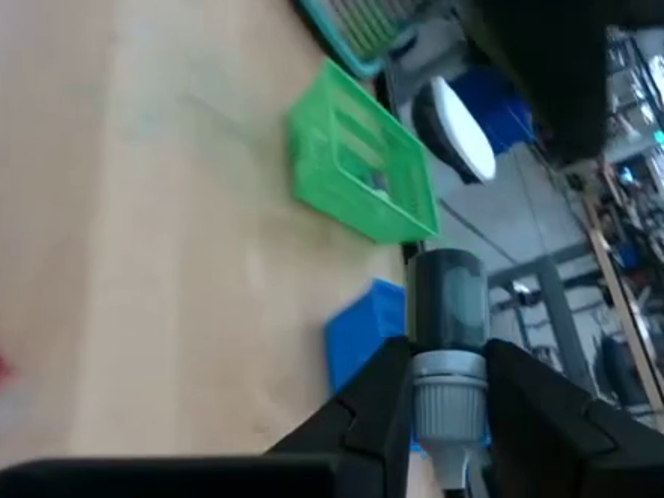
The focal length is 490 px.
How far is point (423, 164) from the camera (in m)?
0.483
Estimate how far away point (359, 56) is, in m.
0.521
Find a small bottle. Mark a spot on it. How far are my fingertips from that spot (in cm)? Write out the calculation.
Where the fingertips would meet: at (445, 355), depth: about 10.9 cm
Small bottle: at (447, 325), depth: about 10.3 cm
Forward = object depth - fingertip depth = 10.3 - 10.9 = -0.6 cm
Right of the fingertips: about 0.0 cm
Down from the fingertips: about -0.7 cm
Total distance = sqrt(forward^2 + right^2 + down^2) = sqrt((-0.6)^2 + 0.0^2 + (-0.7)^2) = 0.9 cm
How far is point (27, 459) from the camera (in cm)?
18.2
